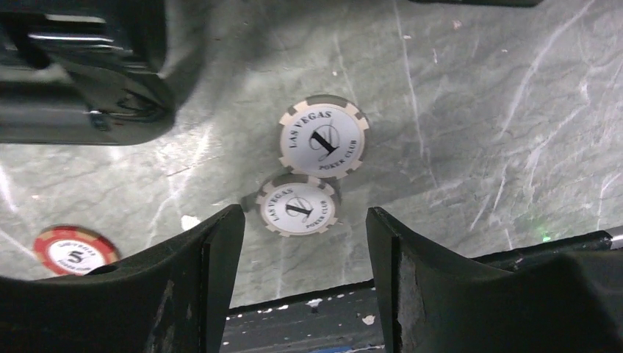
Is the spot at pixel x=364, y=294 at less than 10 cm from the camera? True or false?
false
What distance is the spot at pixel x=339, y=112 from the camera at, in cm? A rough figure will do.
13 cm
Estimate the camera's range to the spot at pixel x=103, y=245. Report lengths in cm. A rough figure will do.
16 cm
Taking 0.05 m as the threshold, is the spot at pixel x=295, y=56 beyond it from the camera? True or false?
true
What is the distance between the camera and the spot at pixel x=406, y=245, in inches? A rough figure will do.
4 in
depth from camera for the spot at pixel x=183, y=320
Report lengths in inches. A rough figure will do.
3 in
